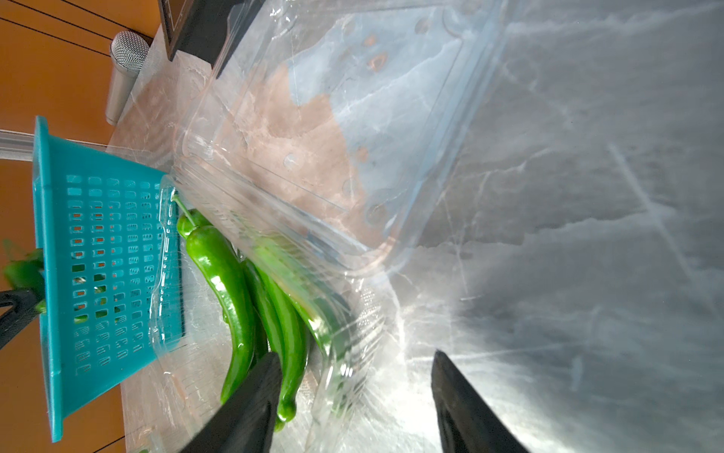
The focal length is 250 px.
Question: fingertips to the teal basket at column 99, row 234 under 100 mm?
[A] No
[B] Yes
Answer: A

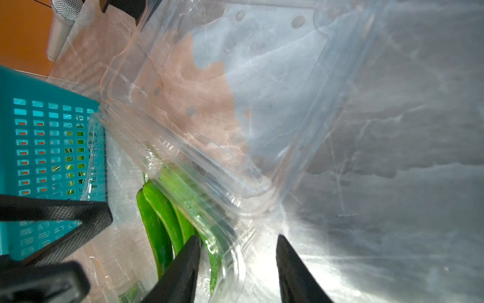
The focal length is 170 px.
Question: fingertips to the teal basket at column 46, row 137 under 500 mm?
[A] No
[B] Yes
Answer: B

